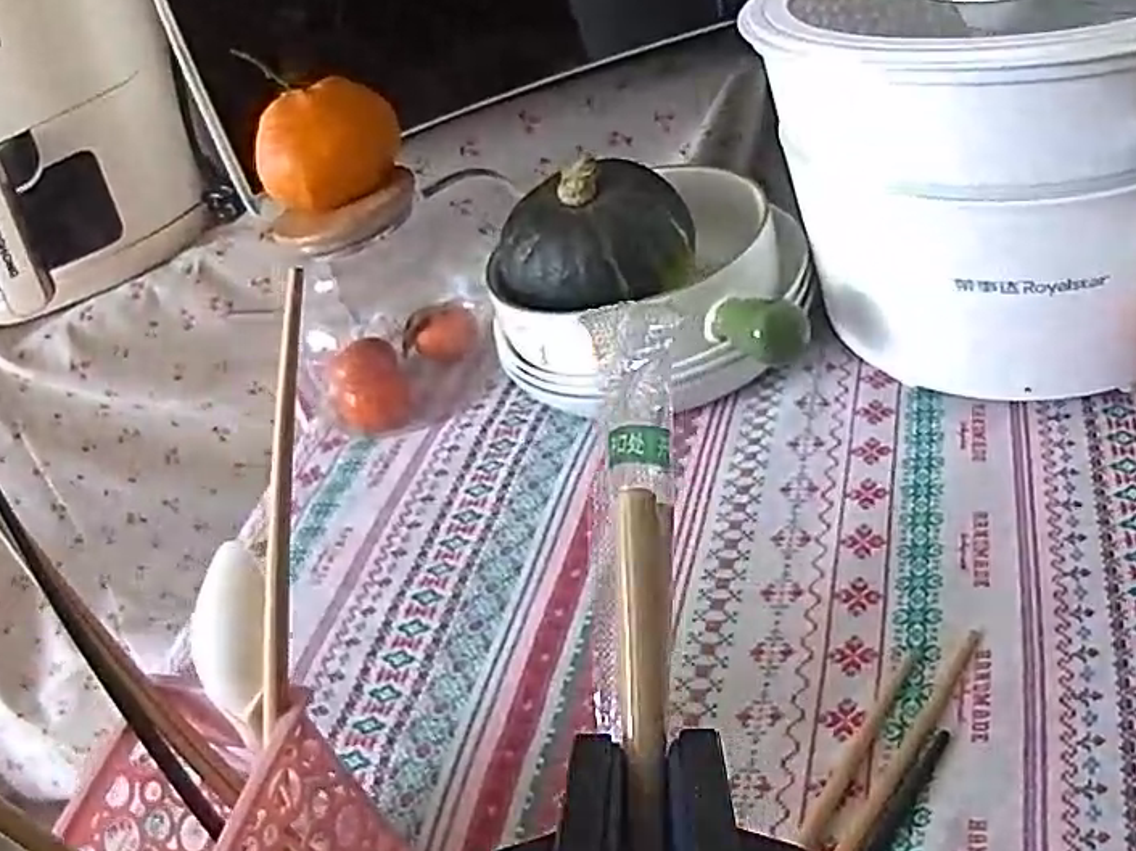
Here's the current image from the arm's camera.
<question>Grasp planning: width of the dark squash?
Options: 0.095 metres | 0.050 metres</question>
<answer>0.095 metres</answer>
<question>I'd like the distance from the camera to the white steamer pot.
Options: 0.610 metres | 0.335 metres</question>
<answer>0.335 metres</answer>
